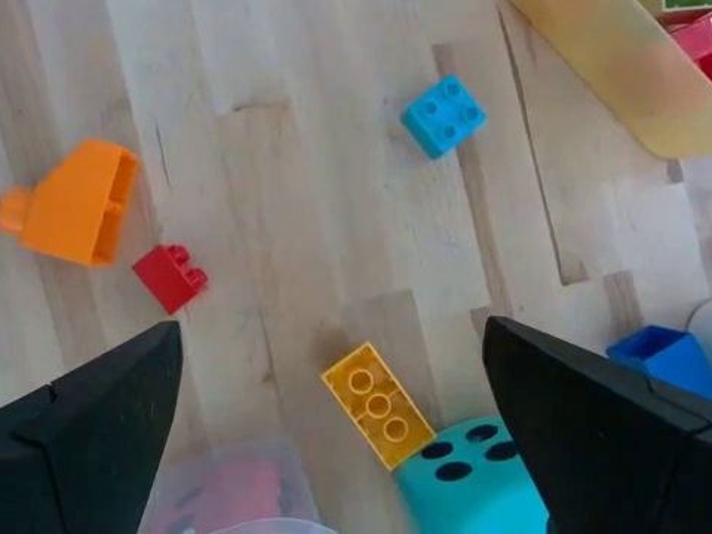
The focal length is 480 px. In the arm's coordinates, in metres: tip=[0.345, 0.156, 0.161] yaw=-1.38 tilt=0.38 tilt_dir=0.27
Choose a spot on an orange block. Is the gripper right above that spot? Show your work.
Orange block: pixel (362, 383)
Going straight down, the gripper lands at: (325, 302)
Error right in the image: about 0.019 m
Error up in the image: about -0.042 m
Image right, in the arm's axes = (cos(yaw), sin(yaw)) = (cos(-1.38), sin(-1.38)) = (0.190, -0.982)
Image up, in the arm's axes = (-sin(yaw), cos(yaw)) = (0.982, 0.190)
Move = error right * image right + error up * image up = 0.019 * (0.190, -0.982) + (-0.042) * (0.982, 0.190) = (-0.038, -0.027) m
Target = tip + move = (0.345, 0.156) + (-0.038, -0.027) = (0.307, 0.129) m
Distance to move = sqrt((-0.038)^2 + (-0.027)^2) = 0.047 m
Lined up (within 0.02 m)? 0.047 >= 0.02, so no
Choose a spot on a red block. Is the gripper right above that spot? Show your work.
Red block: pixel (174, 282)
Going straight down, the gripper lands at: (325, 302)
Error right in the image: about -0.078 m
Error up in the image: about 0.012 m
Image right, in the arm's axes = (cos(yaw), sin(yaw)) = (cos(-1.38), sin(-1.38)) = (0.190, -0.982)
Image up, in the arm's axes = (-sin(yaw), cos(yaw)) = (0.982, 0.190)
Move = error right * image right + error up * image up = -0.078 * (0.190, -0.982) + 0.012 * (0.982, 0.190) = (-0.003, 0.079) m
Target = tip + move = (0.345, 0.156) + (-0.003, 0.079) = (0.342, 0.235) m
Distance to move = sqrt((-0.003)^2 + 0.079^2) = 0.079 m
Lined up (within 0.02 m)? 0.079 >= 0.02, so no
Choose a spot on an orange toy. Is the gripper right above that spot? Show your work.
Orange toy: pixel (61, 217)
Going straight down, the gripper lands at: (325, 302)
Error right in the image: about -0.135 m
Error up in the image: about 0.044 m
Image right, in the arm's axes = (cos(yaw), sin(yaw)) = (cos(-1.38), sin(-1.38)) = (0.190, -0.982)
Image up, in the arm's axes = (-sin(yaw), cos(yaw)) = (0.982, 0.190)
Move = error right * image right + error up * image up = -0.135 * (0.190, -0.982) + 0.044 * (0.982, 0.190) = (0.018, 0.141) m
Target = tip + move = (0.345, 0.156) + (0.018, 0.141) = (0.363, 0.297) m
Distance to move = sqrt(0.018^2 + 0.141^2) = 0.142 m
Lined up (within 0.02 m)? 0.142 >= 0.02, so no
